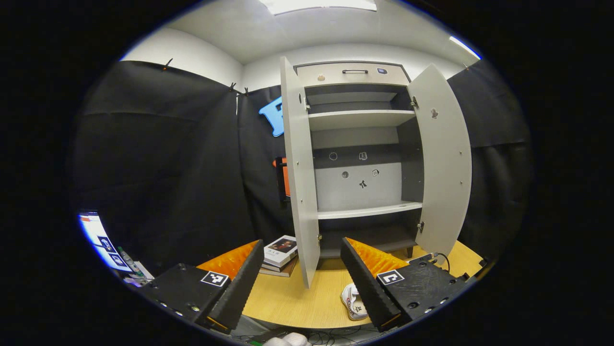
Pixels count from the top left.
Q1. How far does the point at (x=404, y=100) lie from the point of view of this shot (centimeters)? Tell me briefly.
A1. It's roughly 51.2 centimeters from the lens.

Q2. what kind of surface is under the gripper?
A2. it's a light brown wooden surface, like a table top.

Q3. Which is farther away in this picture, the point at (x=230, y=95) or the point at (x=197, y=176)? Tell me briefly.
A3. Looks like the point at (x=230, y=95).

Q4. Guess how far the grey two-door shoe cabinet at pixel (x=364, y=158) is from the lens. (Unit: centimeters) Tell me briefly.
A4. Estimated at 75.9 centimeters.

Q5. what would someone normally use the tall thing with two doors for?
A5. it's normally used for storing things on its shelves.

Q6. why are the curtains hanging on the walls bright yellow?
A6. they aren't yellow, the curtains are black.

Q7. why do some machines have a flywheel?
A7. a flywheel stores spinning energy and helps keep the machine's speed steady.

